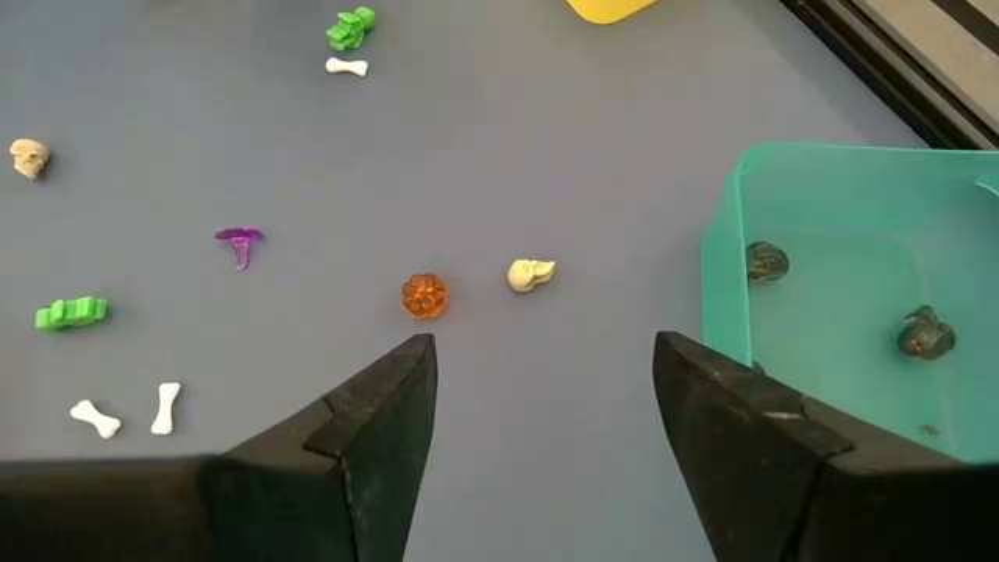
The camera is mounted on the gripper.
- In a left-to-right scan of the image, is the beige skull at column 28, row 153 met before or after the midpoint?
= before
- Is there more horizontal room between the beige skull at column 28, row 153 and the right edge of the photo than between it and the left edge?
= yes
